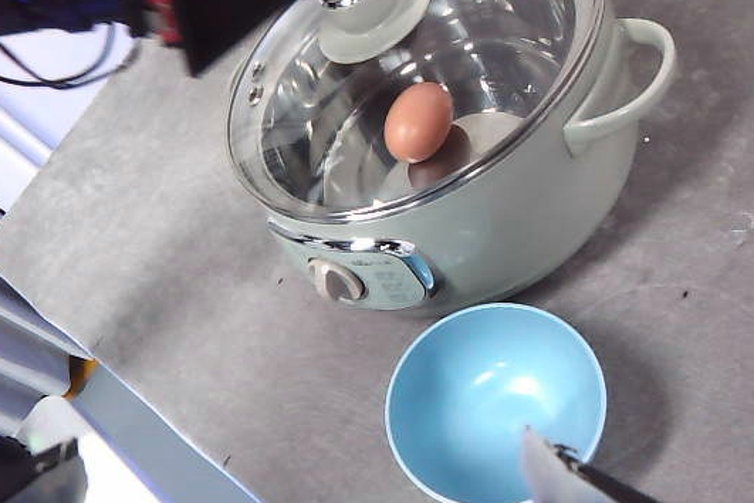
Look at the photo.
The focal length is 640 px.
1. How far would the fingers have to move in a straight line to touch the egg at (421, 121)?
About 34.4 centimeters.
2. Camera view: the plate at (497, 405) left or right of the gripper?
Right, that's it.
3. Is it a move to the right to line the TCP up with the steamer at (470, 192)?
Yes.
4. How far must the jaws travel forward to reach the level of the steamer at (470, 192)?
21.6 centimeters more.
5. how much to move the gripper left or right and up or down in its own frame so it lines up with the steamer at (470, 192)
You'd move 8.2 centimeters right and 2.0 centimeters up.
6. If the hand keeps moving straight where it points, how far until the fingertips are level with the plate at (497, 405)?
23.6 centimeters along the approach axis.
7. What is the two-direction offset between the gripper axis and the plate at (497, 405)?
You'd move 11.6 centimeters right and 11.3 centimeters down.
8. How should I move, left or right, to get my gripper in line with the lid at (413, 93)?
Easy: right.
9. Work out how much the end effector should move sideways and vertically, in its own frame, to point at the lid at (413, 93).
The gripper should go 7.0 centimeters right and 6.6 centimeters up.
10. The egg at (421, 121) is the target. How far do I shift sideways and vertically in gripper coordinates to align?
Shift 7.4 centimeters right and 4.9 centimeters up.
